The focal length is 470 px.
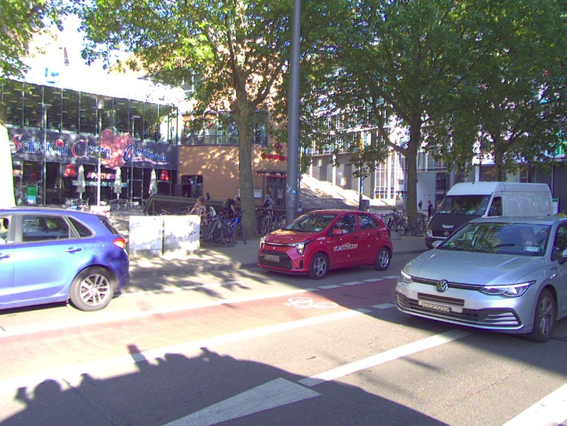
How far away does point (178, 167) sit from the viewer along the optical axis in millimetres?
45902

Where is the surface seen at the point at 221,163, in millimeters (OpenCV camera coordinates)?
(-5907, -4519, 44695)

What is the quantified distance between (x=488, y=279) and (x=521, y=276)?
1.13ft

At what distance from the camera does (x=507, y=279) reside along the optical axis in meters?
5.58

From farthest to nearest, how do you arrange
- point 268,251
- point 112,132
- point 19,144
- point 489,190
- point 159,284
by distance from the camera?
point 112,132 → point 19,144 → point 489,190 → point 268,251 → point 159,284

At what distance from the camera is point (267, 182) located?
4559 cm

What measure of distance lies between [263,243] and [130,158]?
114 ft

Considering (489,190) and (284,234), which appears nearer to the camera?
(284,234)

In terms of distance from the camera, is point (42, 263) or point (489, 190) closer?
point (42, 263)

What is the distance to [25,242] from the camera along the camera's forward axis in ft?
19.7

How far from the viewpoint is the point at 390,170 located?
71820mm

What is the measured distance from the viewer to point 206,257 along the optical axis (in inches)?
475

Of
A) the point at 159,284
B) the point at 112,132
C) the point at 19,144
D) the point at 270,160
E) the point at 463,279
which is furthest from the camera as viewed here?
the point at 270,160

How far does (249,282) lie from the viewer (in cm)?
943

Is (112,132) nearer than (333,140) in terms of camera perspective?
No

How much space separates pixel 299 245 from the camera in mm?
10211

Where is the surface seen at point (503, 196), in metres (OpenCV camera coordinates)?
(7.20, -0.55, 16.18)

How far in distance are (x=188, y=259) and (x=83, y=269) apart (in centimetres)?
497

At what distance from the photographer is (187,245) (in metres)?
12.7

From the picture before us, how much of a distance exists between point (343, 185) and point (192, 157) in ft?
129

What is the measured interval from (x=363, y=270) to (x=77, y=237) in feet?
23.1

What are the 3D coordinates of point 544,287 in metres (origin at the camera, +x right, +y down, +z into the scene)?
(2.97, 0.81, 5.67)

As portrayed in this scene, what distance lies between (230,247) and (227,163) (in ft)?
102
